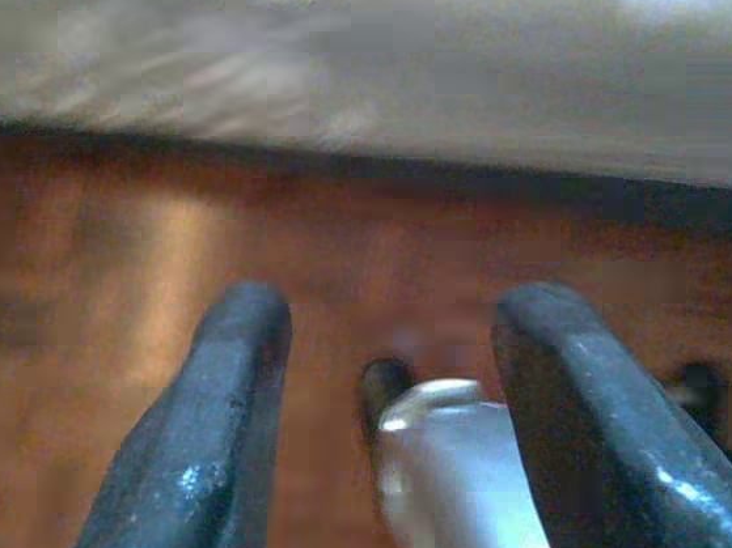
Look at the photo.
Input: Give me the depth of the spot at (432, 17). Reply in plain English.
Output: I'd estimate 11.4 inches.
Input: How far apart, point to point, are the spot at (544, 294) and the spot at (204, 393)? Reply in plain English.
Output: Somewhere around 2.4 inches.
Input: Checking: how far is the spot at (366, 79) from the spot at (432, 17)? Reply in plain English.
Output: 2.9 inches
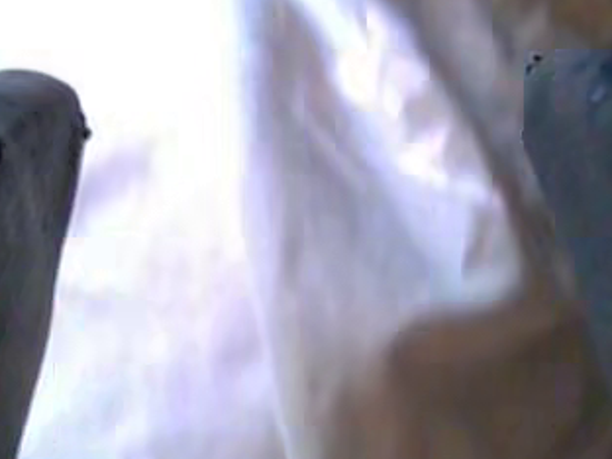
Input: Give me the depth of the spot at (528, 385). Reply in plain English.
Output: I'd estimate 7.6 inches.
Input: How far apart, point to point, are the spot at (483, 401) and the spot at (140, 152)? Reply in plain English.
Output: Somewhere around 4.4 inches.
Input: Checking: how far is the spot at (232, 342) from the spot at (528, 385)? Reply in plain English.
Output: 2.8 inches
